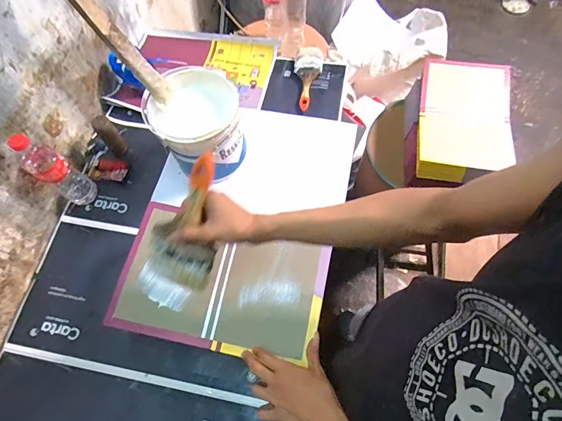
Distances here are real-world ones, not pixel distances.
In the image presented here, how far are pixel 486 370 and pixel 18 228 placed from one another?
33.97 inches

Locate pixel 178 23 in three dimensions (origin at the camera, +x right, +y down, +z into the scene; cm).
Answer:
(-37.6, -68.6, 127.3)

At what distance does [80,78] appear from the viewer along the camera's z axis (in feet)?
2.782

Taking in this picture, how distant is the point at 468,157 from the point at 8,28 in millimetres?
1166

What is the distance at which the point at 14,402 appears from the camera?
68.1cm

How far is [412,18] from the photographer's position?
5.007 ft

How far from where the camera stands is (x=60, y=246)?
80.6cm

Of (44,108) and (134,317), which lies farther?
(44,108)

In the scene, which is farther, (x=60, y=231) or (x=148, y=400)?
(x=60, y=231)

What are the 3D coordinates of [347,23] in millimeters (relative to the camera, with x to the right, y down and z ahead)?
(278, -781, 1450)

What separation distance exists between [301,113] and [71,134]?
565 millimetres

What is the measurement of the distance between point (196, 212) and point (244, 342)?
1.051 ft

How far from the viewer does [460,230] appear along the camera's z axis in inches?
16.13

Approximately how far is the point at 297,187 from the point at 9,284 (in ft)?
2.363

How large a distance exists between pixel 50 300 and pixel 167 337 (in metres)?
0.348

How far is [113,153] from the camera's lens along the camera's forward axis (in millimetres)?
854

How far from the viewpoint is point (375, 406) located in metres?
0.568

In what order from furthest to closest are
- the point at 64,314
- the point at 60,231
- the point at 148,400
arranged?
the point at 60,231 → the point at 64,314 → the point at 148,400

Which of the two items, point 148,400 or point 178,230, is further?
point 148,400

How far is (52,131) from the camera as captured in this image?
0.788 metres

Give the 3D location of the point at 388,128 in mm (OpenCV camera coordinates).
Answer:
(369, -280, 1187)

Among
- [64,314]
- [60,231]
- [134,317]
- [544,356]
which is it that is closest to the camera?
[544,356]

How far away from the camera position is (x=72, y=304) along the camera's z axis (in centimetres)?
74.3
